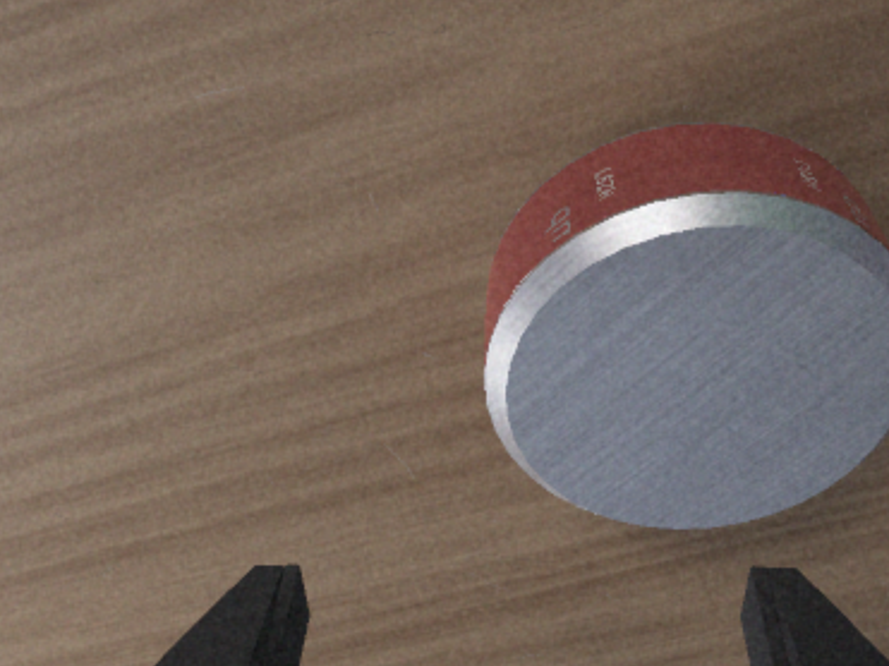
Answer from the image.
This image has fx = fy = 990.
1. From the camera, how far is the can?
0.180 m
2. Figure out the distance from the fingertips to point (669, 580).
0.150 m
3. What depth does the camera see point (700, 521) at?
0.211 m
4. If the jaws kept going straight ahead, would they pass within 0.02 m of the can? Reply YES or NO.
NO
